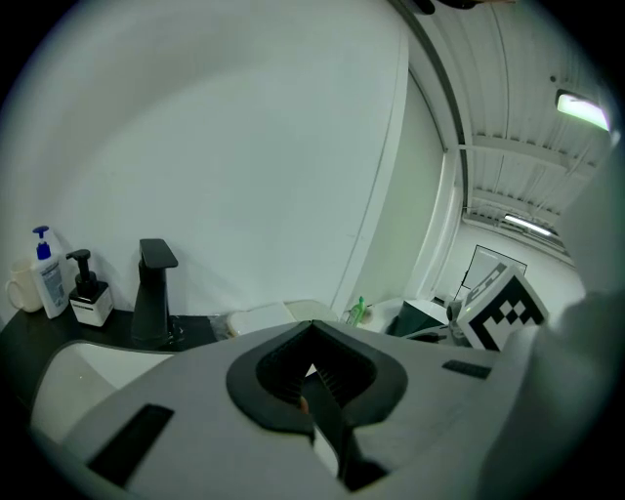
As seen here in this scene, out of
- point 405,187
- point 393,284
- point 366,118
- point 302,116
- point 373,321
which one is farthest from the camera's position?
point 393,284

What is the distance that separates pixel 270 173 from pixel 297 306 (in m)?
0.354

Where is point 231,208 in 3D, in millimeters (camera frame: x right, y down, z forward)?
(-159, -82, 263)

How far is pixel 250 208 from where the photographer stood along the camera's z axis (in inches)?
11.16

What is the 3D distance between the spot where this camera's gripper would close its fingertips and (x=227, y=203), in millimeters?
267

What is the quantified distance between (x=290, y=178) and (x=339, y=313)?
0.557 metres

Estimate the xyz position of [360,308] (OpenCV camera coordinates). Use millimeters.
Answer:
(357, 435, 1026)

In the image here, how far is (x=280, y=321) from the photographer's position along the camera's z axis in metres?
0.329

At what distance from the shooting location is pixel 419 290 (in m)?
1.650

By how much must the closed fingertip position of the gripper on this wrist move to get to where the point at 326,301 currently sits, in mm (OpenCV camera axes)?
(43, 137, 415)

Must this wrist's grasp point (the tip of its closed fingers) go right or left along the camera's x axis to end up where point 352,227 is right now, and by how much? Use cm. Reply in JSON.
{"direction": "right", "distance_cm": 12.1}

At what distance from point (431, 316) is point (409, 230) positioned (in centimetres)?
76.3

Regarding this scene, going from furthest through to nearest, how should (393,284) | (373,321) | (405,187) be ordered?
1. (393,284)
2. (373,321)
3. (405,187)

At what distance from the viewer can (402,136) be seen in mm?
755

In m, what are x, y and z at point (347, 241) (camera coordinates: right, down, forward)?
(0.114, -0.027, 0.481)

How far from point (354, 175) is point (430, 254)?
1.798 m

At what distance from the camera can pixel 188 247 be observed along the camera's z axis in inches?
9.28

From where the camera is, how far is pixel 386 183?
501 mm

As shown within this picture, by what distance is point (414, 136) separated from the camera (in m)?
0.846

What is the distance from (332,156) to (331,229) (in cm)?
20.0

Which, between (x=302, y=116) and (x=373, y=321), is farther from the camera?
(x=373, y=321)

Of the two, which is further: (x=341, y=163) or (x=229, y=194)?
(x=341, y=163)

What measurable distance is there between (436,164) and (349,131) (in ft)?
5.794

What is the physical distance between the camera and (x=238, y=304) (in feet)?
1.078

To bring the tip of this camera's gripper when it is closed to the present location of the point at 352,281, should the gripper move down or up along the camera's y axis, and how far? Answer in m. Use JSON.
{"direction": "down", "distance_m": 0.075}

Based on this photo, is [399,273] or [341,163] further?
[399,273]

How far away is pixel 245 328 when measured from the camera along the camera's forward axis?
28.4 centimetres
